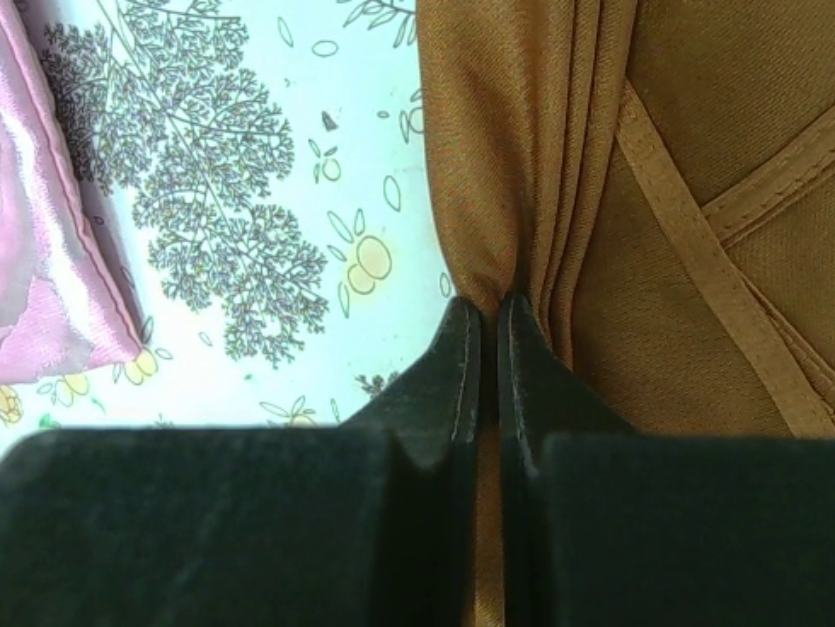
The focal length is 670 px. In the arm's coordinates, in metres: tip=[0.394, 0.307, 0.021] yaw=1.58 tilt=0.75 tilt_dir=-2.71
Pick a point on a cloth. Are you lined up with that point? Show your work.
Cloth: at (731, 46)
Where the gripper would land if it went straight down: (506, 301)
Offset right in the image ~ 0.047 m
Offset up in the image ~ 0.057 m
Image right, in the arm's axes = (cos(yaw), sin(yaw)) = (cos(1.58), sin(1.58)) = (-0.009, 1.000)
Image up, in the arm's axes = (-sin(yaw), cos(yaw)) = (-1.000, -0.009)
Move = offset right * image right + offset up * image up = 0.047 * (-0.009, 1.000) + 0.057 * (-1.000, -0.009) = (-0.057, 0.046) m
Goal = tip + move = (0.394, 0.307) + (-0.057, 0.046) = (0.337, 0.353) m
Length of the move = sqrt((-0.057)**2 + 0.046**2) = 0.073 m
Lined up (within 0.02 m)? 0.073 >= 0.02, so no
